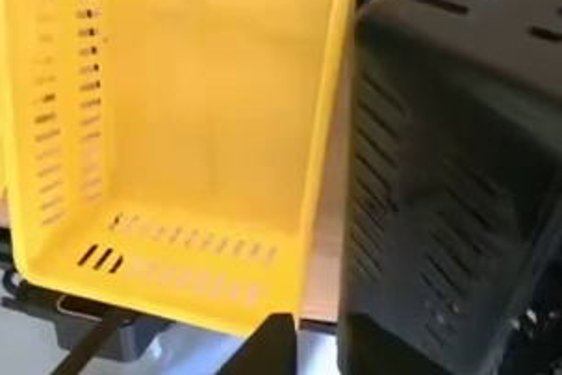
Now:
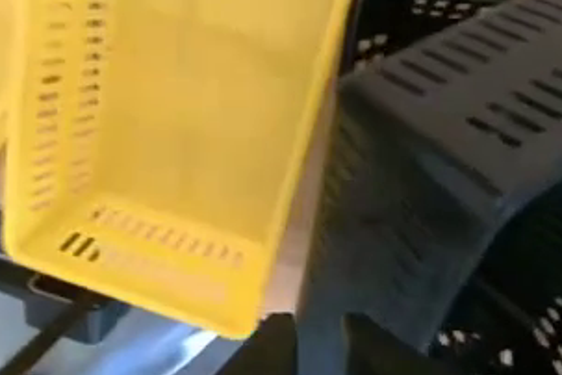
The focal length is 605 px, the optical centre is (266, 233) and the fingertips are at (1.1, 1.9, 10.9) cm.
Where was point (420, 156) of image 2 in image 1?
[474, 90]
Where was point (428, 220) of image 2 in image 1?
[493, 174]
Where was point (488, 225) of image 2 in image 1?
out of view
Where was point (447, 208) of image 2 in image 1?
[520, 152]
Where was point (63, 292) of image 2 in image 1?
[91, 310]
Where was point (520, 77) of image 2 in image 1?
out of view
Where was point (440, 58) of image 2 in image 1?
out of view
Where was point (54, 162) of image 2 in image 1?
[61, 171]
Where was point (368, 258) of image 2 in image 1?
[421, 235]
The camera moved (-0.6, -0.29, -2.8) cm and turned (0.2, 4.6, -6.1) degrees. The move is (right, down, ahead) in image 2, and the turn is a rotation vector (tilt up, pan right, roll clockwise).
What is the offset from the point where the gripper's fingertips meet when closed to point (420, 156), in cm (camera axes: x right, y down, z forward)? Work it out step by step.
In image 1: (474, 90)
Lens distortion: small
Without the rotation = (474, 90) rotated by (-0.2, -4.6, 6.1) degrees = (434, 116)
Disparity in y = 116 − 156 = -40 px
Pixels from centre = 116 − 233 = -117 px
Depth = (focal length × move down − pixels from centre × move ahead) ÷ disparity = (605 × (-0.29) − (-117) × (-2.8)) ÷ (-40) = (-175.45 − 327.6) ÷ (-40) = -503.05 ÷ (-40) = 12.6 cm
Right of the camera = (x − centre x) × depth ÷ focal length = (420 − 266) × 12.6 ÷ 605 = 3.2 cm
Down from the camera = (y − centre y) × depth ÷ focal length = (156 − 233) × 12.6 ÷ 605 = -1.6 cm
Offset = (right, down, depth) − fingertips = (3.2, -1.6, 12.6) − (1.1, 1.9, 10.9) = (2.1, -3.5, 1.7) cm
Is that point where the fingertips would close? no
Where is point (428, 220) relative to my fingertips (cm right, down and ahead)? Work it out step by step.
In image 1: (493, 174)
Lens distortion: small
Without the rotation = (493, 174) rotated by (-0.2, -4.6, 6.1) degrees = (444, 199)
Disparity in y = 199 − 220 = -21 px
Pixels from centre = 199 − 233 = -34 px
Depth = (focal length × move down − pixels from centre × move ahead) ÷ disparity = (605 × (-0.29) − (-34) × (-2.8)) ÷ (-21) = (-175.45 − 95.2) ÷ (-21) = -270.65 ÷ (-21) = 12.9 cm
Right of the camera = (x − centre x) × depth ÷ focal length = (428 − 266) × 12.9 ÷ 605 = 3.5 cm
Down from the camera = (y − centre y) × depth ÷ focal length = (220 − 233) × 12.9 ÷ 605 = -0.3 cm
Offset = (right, down, depth) − fingertips = (3.5, -0.3, 12.9) − (1.1, 1.9, 10.9) = (2.4, -2.2, 2.0) cm
Is that point where the fingertips would close? no
